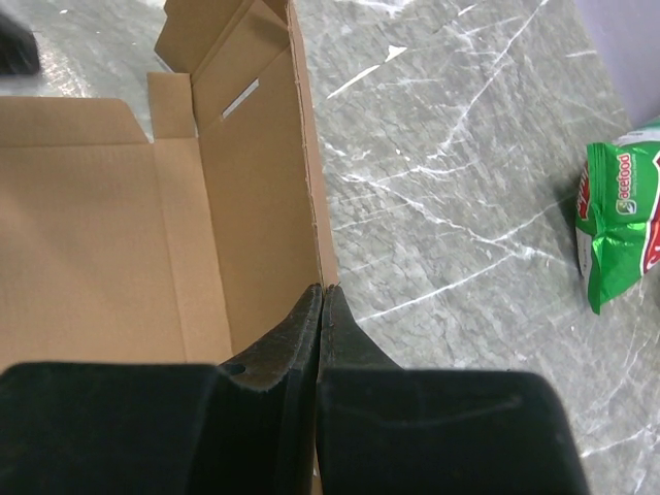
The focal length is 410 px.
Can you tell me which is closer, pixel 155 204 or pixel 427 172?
pixel 155 204

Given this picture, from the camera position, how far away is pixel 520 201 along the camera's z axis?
1.343 ft

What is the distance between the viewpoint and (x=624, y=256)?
389 mm

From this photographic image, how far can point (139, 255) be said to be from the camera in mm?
248

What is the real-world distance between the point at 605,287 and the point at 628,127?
0.24 m

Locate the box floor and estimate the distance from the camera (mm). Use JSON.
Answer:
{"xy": [94, 259], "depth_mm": 238}

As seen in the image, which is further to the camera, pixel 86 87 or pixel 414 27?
pixel 414 27

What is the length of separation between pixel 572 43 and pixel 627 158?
211 millimetres

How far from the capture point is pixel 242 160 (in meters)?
0.22

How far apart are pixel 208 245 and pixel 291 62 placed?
139 millimetres

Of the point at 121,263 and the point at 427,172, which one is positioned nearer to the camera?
the point at 121,263

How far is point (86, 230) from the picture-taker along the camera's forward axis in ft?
0.78

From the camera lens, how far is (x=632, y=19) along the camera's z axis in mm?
472

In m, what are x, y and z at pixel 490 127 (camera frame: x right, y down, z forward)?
(0.151, -0.117, 0.399)

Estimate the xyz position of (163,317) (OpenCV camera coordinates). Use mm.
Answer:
(-108, 44, 250)

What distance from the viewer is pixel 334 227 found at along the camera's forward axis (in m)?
0.31

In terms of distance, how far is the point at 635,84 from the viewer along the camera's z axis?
1.660ft
